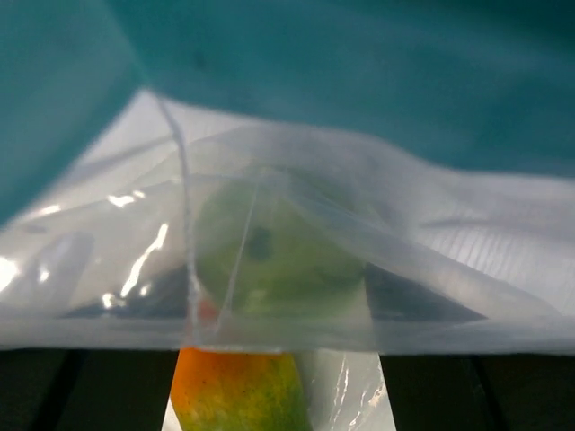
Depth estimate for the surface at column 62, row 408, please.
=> 2.5 inches
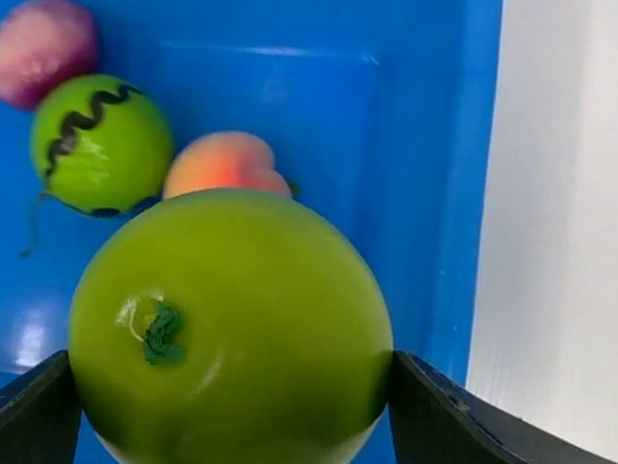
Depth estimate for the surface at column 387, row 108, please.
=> 14.6 inches
